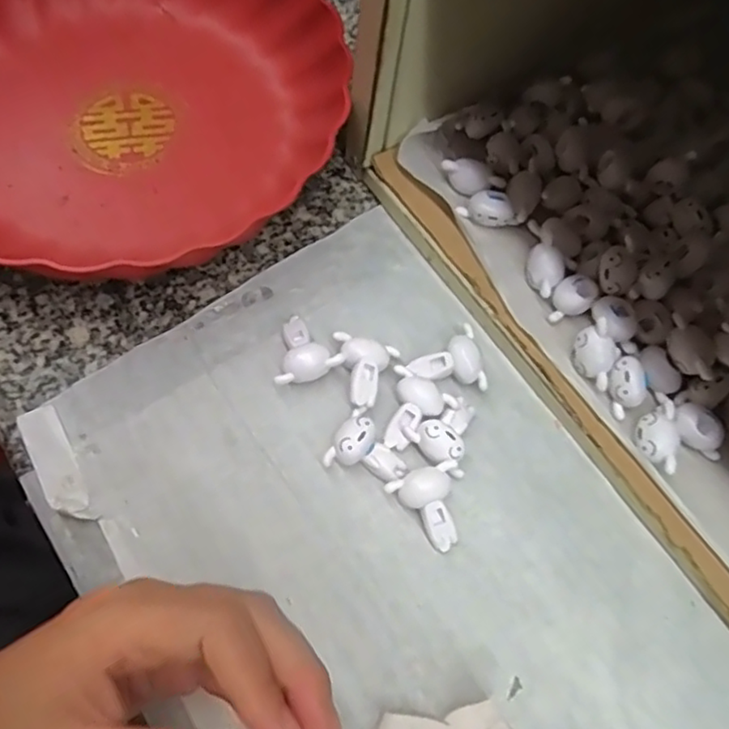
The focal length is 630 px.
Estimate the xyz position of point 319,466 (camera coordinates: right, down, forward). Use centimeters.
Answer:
(-2.1, 4.7, 28.9)

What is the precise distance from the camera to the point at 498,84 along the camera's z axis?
0.334 m

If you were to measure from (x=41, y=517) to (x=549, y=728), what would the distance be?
0.231 m

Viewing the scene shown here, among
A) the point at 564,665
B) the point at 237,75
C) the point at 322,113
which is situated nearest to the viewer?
the point at 564,665

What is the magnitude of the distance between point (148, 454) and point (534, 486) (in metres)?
0.179

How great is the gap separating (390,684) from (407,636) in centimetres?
1.9

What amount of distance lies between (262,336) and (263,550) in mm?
104

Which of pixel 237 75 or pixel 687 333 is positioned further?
pixel 237 75

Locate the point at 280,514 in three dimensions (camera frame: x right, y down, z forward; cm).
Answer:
(-3.7, 6.7, 28.0)

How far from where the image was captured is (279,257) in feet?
1.092

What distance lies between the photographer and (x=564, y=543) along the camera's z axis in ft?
0.939

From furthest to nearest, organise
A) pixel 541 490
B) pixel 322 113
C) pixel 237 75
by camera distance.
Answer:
1. pixel 237 75
2. pixel 322 113
3. pixel 541 490

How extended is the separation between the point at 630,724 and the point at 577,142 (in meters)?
0.279

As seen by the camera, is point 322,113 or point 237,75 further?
point 237,75

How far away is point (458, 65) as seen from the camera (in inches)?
11.98

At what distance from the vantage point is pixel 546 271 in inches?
12.17

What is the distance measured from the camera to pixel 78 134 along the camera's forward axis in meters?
0.349

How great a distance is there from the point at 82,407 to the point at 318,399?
110 millimetres

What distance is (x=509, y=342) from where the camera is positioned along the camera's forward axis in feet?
1.042

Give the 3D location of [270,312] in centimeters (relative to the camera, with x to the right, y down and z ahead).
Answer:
(-4.8, -2.7, 32.0)

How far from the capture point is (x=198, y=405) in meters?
0.296

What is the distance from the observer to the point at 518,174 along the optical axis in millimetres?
333

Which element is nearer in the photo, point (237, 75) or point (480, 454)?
point (480, 454)
